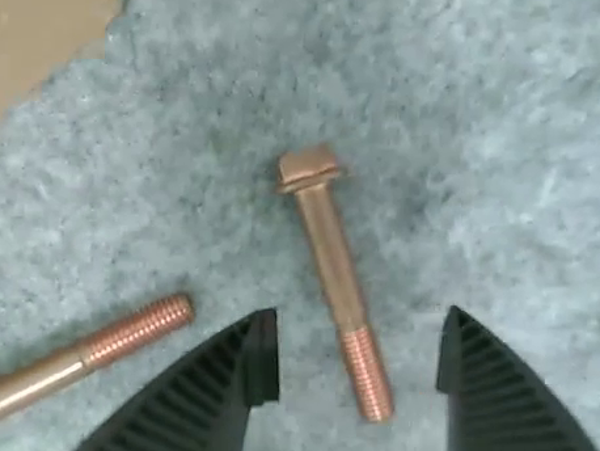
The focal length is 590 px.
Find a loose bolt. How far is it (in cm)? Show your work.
Location: (334, 273)
Endpoints: (303, 150), (363, 416)
Size in the image = sqrt((363 - 303)^2 + (416 - 150)^2) = 273 px
True size ≈ 7.3 cm
Depth = focal length * true size / size in the image = 590 * 7.3 / 273 = 15.8 cm
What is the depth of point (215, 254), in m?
0.161
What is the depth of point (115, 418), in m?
0.094
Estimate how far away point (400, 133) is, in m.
0.164
